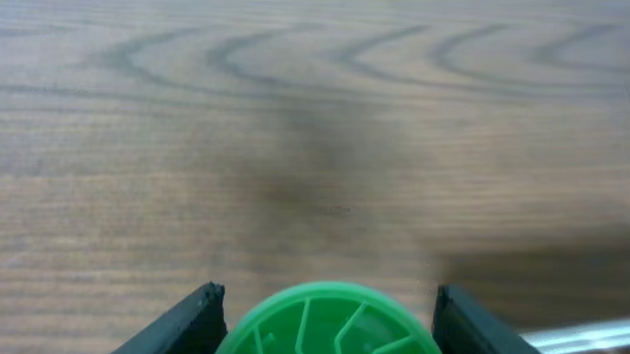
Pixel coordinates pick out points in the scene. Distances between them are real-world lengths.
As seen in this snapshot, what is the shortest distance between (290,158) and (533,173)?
19.8cm

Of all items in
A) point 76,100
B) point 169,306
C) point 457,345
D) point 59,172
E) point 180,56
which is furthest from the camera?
point 180,56

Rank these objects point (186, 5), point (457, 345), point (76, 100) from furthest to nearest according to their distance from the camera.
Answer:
point (186, 5)
point (76, 100)
point (457, 345)

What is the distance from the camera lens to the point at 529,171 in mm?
310

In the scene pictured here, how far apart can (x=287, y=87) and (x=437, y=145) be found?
135mm

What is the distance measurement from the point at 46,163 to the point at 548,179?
39.0cm

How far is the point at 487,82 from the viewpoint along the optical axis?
0.35 m

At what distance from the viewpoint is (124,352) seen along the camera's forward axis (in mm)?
66

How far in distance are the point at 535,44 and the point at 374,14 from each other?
16.2 cm

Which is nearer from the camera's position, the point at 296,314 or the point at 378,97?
the point at 296,314

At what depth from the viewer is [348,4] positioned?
375mm

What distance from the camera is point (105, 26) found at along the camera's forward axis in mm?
344

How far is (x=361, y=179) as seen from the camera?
0.30 meters

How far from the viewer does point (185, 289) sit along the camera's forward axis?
0.837 feet

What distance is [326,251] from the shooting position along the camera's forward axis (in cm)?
27.2

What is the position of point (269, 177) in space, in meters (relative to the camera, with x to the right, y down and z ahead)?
(-0.034, 0.000, 0.293)

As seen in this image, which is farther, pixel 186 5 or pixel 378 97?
pixel 186 5

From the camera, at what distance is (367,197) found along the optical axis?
0.954ft

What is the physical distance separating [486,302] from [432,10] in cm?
27.9

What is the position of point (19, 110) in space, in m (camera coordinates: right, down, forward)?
(-0.232, -0.052, 0.303)

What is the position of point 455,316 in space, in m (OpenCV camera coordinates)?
(0.028, 0.028, 0.076)

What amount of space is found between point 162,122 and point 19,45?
0.15 meters

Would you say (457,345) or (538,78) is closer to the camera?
(457,345)
